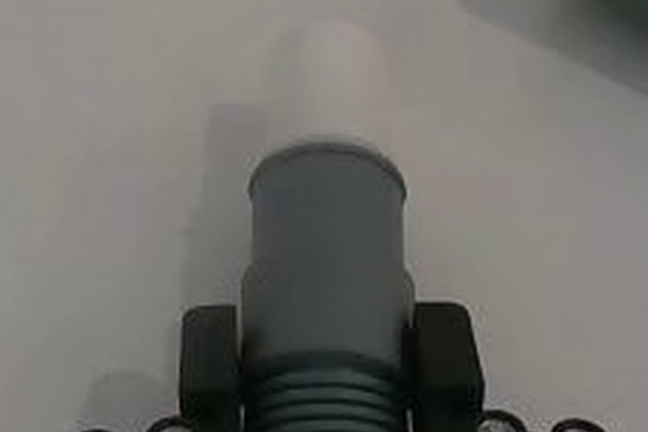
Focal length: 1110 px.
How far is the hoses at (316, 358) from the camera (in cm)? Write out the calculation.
Physical size ≈ 2.2 cm
Edge pixels: (243, 360), (406, 356)
Size in the image = √((406 − 243)² + (360 − 356)²) = 163 px
Depth = focal length × physical size ÷ size in the image = 1110 × 2.2 ÷ 163 = 15.0 cm
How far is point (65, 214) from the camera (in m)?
0.20
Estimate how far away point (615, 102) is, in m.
0.23
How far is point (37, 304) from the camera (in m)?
0.18
